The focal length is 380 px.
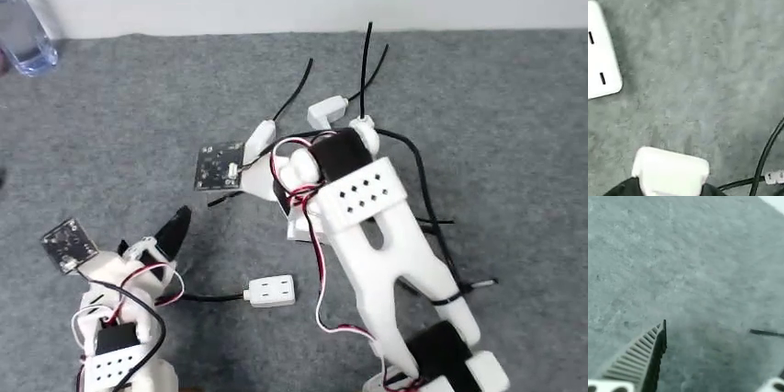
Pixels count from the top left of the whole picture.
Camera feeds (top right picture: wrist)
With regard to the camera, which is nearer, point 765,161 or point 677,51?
point 677,51

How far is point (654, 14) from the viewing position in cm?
22.3

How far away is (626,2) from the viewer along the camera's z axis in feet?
0.72

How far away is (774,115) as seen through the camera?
24.6 cm

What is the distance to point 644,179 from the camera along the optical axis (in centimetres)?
12.5

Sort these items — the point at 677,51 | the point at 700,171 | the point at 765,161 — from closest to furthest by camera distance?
the point at 700,171 < the point at 677,51 < the point at 765,161

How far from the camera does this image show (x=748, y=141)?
249mm

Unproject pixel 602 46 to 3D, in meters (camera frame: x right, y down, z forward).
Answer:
(-0.044, -0.027, 0.205)

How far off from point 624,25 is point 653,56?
0.077ft

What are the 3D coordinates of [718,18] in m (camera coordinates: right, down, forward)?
(0.019, -0.046, 0.227)

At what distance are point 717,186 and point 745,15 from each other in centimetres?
11.2

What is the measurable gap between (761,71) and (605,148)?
10.9 centimetres

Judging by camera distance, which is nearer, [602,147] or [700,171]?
[700,171]

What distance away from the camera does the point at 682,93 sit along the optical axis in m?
0.24

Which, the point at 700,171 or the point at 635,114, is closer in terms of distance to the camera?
the point at 700,171

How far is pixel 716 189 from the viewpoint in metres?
0.13

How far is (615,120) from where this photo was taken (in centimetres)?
23.6

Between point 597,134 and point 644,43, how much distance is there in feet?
0.21

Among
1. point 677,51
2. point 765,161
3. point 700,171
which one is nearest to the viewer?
point 700,171

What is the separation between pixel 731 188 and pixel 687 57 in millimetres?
95

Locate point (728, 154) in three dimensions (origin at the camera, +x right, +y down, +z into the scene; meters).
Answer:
(0.028, 0.037, 0.250)

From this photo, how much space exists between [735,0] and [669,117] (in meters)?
0.08

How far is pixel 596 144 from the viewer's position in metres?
0.24
